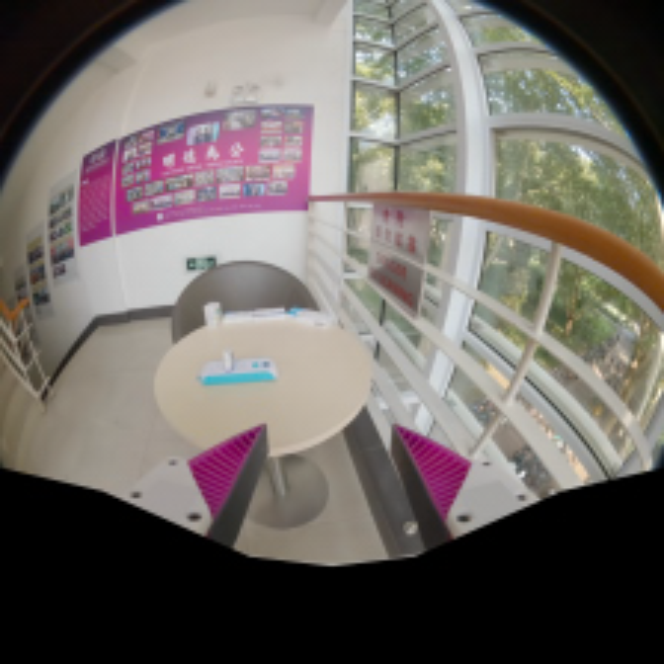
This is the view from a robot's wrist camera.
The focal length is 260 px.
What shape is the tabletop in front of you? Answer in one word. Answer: Round
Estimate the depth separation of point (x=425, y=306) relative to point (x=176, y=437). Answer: around 1.08 metres
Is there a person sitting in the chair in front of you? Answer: No, the chair is empty.
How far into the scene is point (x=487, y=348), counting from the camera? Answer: around 1.53 metres
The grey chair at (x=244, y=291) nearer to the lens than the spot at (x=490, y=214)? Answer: no
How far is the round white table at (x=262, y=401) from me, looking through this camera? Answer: around 0.53 metres
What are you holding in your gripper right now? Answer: My gripper is open and isn't holding anything.
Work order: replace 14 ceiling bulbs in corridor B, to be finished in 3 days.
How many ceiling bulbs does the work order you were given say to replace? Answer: The work order says to replace 14 ceiling bulbs.
